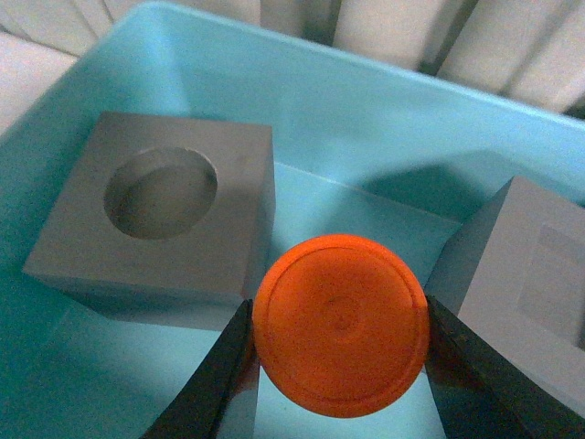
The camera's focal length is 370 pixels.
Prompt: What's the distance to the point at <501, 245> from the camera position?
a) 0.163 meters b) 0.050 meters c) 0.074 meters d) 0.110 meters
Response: a

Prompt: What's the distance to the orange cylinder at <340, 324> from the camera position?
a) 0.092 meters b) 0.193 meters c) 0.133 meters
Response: a

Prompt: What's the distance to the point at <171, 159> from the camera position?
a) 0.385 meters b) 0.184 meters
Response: b

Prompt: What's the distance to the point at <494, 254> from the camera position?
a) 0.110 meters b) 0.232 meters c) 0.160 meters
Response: c

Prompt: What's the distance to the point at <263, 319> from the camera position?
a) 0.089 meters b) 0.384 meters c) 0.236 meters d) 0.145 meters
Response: a

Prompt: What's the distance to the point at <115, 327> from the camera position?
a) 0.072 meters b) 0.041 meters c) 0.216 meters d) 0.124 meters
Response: c

